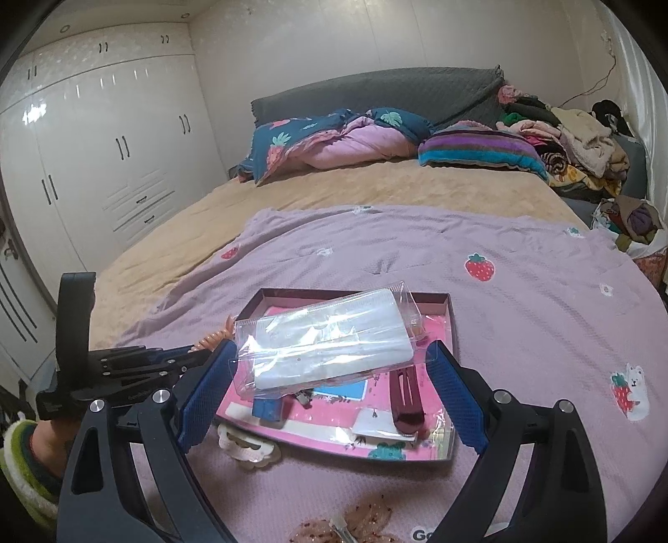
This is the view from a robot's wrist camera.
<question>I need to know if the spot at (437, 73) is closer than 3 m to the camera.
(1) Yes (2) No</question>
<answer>(1)</answer>
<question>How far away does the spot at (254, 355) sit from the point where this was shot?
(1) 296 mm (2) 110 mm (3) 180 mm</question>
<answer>(2)</answer>
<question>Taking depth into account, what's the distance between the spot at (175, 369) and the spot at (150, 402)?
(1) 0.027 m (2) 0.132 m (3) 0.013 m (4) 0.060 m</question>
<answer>(2)</answer>
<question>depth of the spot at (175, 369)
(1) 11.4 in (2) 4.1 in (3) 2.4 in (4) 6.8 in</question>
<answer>(4)</answer>
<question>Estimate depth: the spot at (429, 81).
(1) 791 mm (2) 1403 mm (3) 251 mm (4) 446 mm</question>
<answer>(2)</answer>
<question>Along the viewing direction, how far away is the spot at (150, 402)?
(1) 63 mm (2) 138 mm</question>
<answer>(1)</answer>
